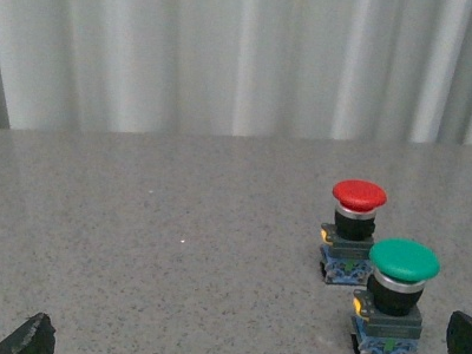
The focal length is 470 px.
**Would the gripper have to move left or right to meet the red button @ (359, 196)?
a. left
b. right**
b

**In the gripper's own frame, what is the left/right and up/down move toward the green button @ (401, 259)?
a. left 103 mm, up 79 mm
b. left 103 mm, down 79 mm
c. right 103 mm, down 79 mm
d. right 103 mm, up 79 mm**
c

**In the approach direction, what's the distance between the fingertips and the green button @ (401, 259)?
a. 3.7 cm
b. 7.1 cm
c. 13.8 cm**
c

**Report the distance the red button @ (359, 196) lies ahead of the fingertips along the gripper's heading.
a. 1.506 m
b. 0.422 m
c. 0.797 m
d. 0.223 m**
d

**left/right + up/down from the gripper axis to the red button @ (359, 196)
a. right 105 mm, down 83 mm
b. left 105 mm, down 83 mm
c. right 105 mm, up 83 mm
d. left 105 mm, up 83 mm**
a

